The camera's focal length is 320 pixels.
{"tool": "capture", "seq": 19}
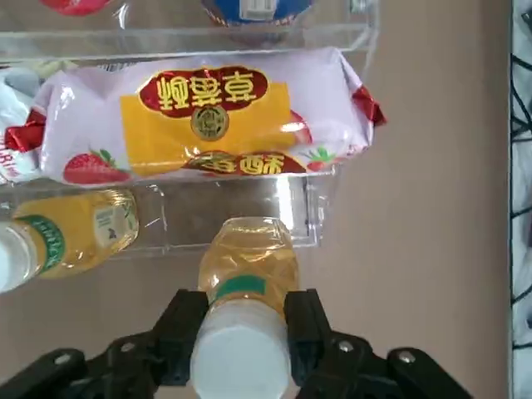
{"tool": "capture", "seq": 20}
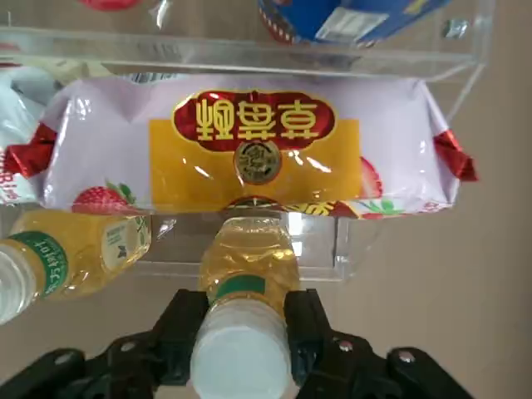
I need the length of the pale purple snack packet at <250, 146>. around 161 mm
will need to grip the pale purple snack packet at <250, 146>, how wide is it around 53 mm
